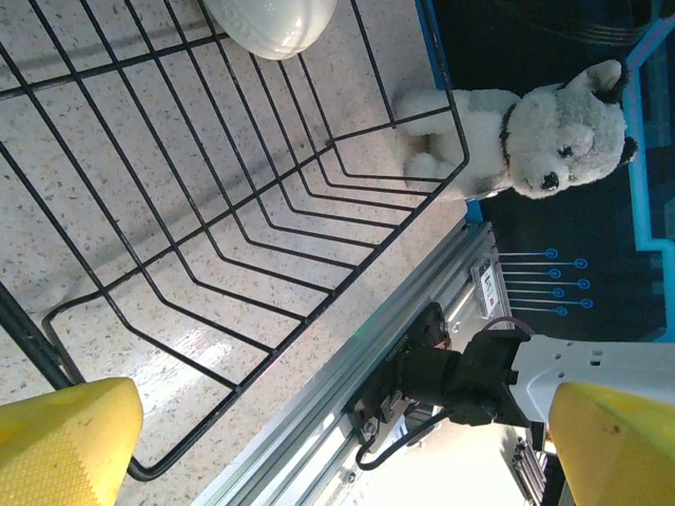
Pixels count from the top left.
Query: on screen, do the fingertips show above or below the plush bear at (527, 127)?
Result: Below.
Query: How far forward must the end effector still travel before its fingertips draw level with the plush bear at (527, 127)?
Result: 34.5 cm.
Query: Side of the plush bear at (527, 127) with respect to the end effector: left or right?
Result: Right.
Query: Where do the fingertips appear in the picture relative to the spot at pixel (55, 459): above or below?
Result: Above.
